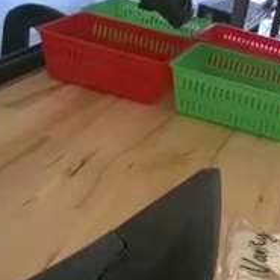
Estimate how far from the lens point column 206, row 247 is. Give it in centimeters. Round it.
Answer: about 9 cm
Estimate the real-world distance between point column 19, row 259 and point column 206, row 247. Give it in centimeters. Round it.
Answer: about 28 cm
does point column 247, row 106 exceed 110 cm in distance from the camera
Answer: no
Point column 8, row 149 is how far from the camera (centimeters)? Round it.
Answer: about 46 cm
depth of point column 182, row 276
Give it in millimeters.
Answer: about 77 mm
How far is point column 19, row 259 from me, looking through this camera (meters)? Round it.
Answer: about 0.35 m
